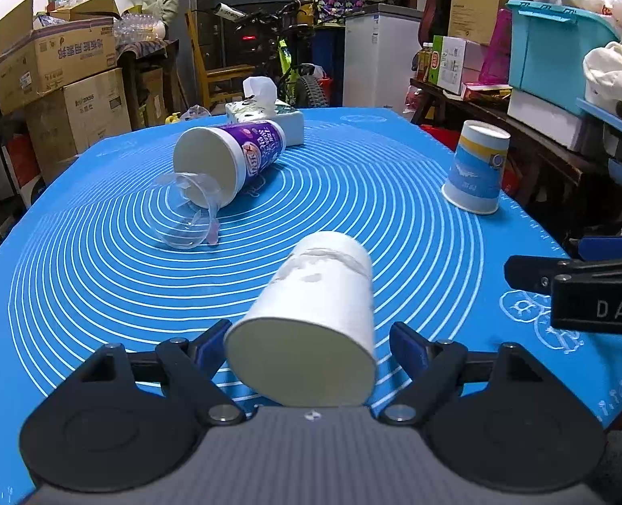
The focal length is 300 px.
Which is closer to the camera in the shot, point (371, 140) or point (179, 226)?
point (179, 226)

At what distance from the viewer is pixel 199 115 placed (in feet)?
5.206

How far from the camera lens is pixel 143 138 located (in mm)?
478

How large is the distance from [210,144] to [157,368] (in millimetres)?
203

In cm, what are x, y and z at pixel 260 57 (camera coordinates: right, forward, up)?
(-50.5, 247.6, 192.1)

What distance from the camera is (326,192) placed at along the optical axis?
29.6cm

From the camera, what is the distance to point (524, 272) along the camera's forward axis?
12.5 cm

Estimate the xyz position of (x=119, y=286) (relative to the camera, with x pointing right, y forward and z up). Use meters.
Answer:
(-0.147, 0.196, -0.026)

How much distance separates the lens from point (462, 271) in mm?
209

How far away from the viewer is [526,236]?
245 millimetres

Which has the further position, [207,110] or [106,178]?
[207,110]

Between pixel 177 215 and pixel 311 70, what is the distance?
197.4cm

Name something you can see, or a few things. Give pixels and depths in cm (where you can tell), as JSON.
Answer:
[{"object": "purple cup", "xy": [233, 156], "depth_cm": 23.5}, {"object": "tissue box", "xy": [269, 112], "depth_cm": 36.6}, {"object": "blue mat", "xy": [353, 200], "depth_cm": 28.5}, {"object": "clear plastic cup", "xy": [191, 212]}, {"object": "white paper cup", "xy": [321, 309], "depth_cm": 10.2}]

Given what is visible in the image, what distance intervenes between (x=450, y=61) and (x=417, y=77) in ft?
0.877

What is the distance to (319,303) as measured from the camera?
0.105 metres

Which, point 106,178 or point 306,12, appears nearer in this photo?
point 106,178

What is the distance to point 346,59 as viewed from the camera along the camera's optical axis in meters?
1.617

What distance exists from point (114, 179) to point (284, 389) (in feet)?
1.282
